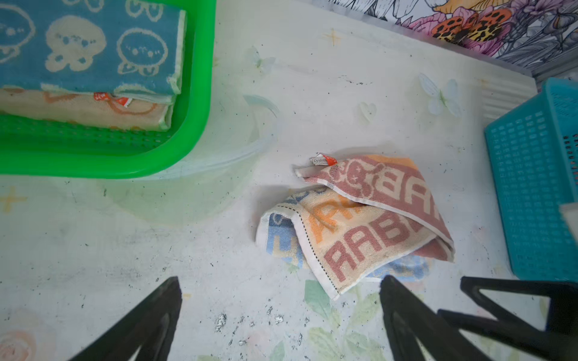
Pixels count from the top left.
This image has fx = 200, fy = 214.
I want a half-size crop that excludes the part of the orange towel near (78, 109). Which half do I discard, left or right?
Left
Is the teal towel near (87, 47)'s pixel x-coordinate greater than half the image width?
No
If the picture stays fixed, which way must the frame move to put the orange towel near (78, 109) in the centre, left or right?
Left
